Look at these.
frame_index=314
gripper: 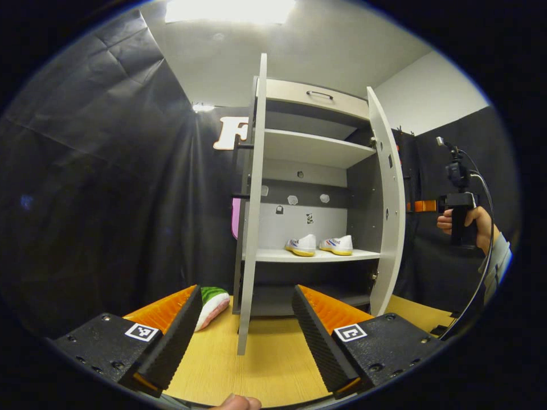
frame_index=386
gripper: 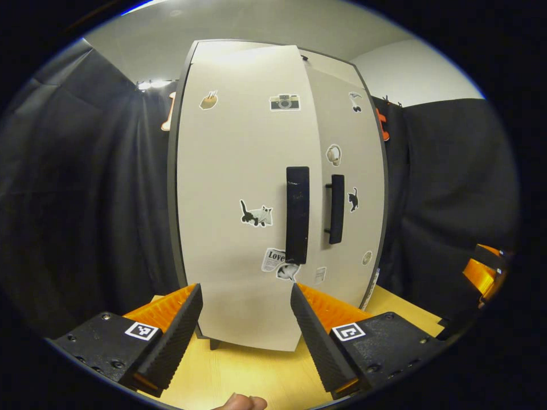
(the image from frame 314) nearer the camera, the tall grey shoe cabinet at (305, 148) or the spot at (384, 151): the spot at (384, 151)
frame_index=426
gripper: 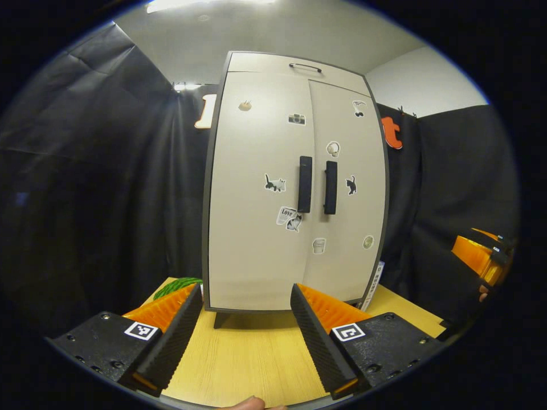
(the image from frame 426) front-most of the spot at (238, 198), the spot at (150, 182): the spot at (238, 198)
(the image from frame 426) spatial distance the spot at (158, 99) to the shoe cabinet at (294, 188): 94.8cm
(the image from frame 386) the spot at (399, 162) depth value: 103.6cm
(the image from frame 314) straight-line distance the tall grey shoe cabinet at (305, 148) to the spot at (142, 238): 82.4cm
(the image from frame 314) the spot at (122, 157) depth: 44.2cm
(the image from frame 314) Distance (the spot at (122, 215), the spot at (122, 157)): 23.6cm
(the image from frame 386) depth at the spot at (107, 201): 55.2cm
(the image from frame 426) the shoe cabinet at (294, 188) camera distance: 41.5cm
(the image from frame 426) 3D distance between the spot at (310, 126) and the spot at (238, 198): 27.6cm
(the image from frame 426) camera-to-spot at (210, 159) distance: 39.6cm
